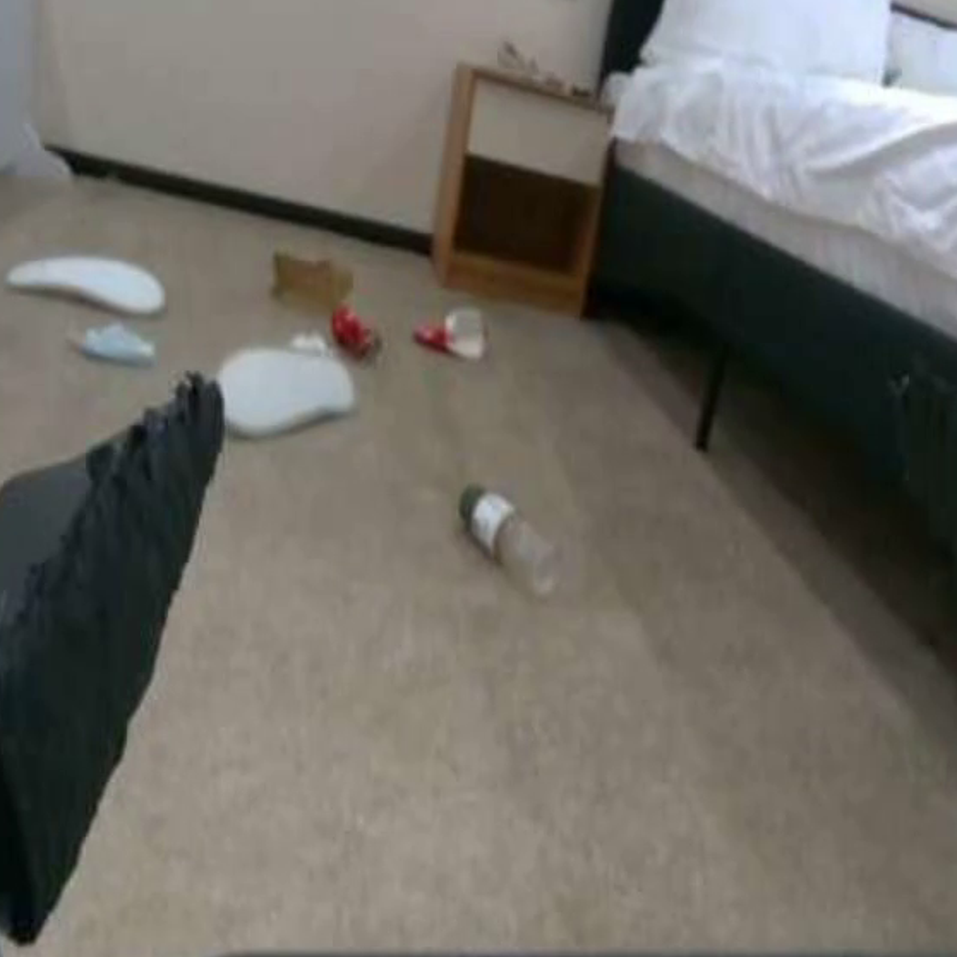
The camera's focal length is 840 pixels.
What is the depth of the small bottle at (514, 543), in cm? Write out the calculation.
True size ≈ 16.5 cm
Edge pixels: (463, 492), (555, 584)
Apparent size = √((555 - 463)² + (584 - 492)²) = 130 px
Distance from the camera = focal length · true size / apparent size = 840 · 16.5 / 130 = 106.6 cm
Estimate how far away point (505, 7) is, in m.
2.481
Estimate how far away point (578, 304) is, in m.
2.409
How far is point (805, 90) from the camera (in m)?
1.469
